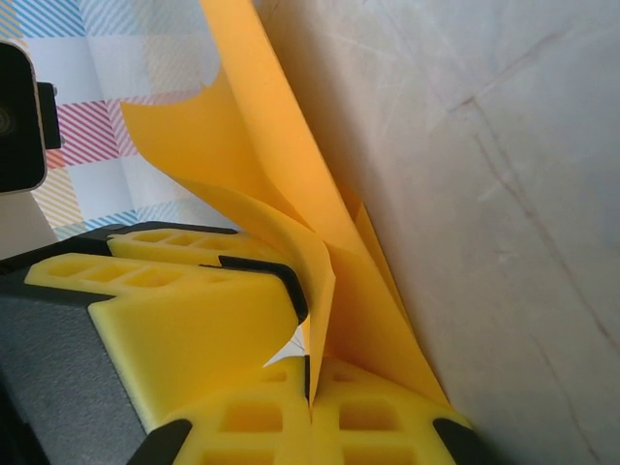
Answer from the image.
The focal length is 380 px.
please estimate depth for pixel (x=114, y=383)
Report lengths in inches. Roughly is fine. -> 3 inches
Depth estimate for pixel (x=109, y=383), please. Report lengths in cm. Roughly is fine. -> 7 centimetres
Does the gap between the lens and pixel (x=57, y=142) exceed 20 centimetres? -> no
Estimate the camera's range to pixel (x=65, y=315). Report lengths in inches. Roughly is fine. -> 3 inches
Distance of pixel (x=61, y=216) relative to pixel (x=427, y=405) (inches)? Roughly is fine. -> 25 inches
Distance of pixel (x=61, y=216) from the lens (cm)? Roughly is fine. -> 56 centimetres
